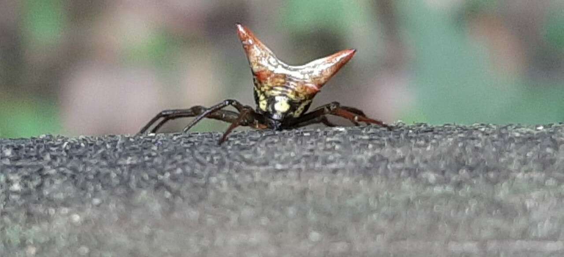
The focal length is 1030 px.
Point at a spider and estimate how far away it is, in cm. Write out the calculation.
Pixel: (275, 94)
Edge pixels: (141, 130), (390, 126)
Apparent size = √((390 - 141)² + (130 - 126)²) = 249 px
Real size ≈ 1.5 cm
Depth = focal length · real size / apparent size = 1030 · 1.5 / 249 = 6.2 cm
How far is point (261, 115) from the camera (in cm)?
6.2
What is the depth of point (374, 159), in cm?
4.4
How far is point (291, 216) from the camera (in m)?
0.04
